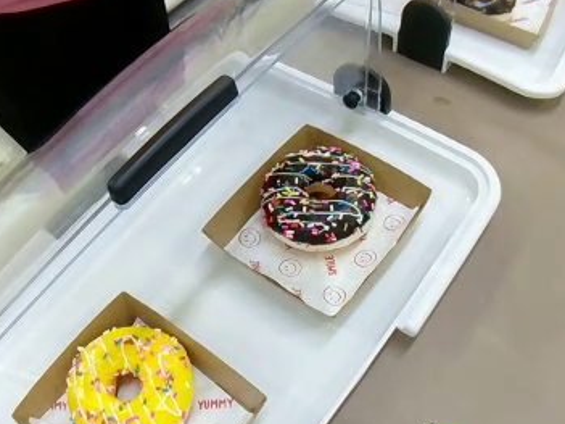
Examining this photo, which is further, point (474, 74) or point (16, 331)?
point (474, 74)

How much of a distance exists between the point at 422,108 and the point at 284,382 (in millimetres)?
308

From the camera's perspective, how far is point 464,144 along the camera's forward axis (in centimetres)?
53.8

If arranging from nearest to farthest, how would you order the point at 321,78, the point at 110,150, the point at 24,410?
the point at 110,150
the point at 24,410
the point at 321,78

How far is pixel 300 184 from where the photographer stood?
467 millimetres

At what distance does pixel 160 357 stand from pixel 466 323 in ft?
0.772

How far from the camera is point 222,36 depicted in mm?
351

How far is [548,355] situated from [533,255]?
9.0 cm

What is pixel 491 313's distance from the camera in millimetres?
440

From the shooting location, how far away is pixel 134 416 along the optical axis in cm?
37.2

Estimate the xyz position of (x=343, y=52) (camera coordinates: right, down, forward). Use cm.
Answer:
(5.5, -14.2, 50.3)

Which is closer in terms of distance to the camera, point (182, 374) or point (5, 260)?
point (5, 260)

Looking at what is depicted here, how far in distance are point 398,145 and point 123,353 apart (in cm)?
29.5

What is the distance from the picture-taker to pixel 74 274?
18.56 inches

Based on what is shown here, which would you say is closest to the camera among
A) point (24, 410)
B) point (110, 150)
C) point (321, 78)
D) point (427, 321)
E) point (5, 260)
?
point (5, 260)

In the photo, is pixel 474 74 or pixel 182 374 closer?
pixel 182 374

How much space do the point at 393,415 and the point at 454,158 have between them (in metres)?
0.227

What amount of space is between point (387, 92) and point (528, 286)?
0.674ft

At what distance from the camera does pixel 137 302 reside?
42.1 centimetres

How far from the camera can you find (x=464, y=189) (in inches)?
19.21

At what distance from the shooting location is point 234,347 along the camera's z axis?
0.425 meters

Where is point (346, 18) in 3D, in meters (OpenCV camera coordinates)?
(0.051, -0.152, 0.440)

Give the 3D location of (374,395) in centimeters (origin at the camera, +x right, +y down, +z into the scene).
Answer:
(6.9, 13.3, 40.8)
